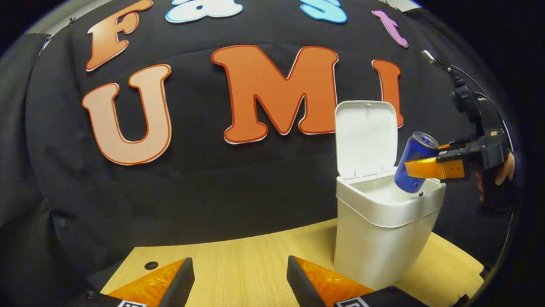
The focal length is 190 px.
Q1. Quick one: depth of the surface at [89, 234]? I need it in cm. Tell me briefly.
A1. I'd estimate 36.0 cm.

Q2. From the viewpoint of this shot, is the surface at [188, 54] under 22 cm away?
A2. no

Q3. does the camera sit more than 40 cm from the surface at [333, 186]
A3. yes

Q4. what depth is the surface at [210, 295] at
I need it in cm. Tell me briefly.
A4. The depth is 33.2 cm.

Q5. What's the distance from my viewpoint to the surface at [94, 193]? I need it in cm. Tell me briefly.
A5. It's 39.4 cm away.

